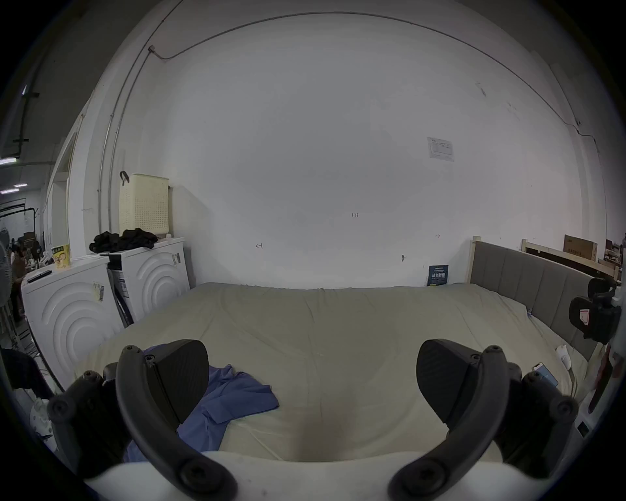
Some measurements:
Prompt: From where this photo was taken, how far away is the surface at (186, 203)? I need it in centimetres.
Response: ~124.9 centimetres

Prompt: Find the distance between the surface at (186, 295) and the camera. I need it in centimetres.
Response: ~97.0 centimetres

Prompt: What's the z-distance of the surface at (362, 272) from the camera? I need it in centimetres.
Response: ~121.8 centimetres

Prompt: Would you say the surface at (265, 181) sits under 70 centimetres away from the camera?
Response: nope

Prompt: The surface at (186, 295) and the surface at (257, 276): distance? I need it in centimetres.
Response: ~51.5 centimetres

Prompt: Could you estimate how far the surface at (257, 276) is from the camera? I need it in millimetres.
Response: ~1288 millimetres

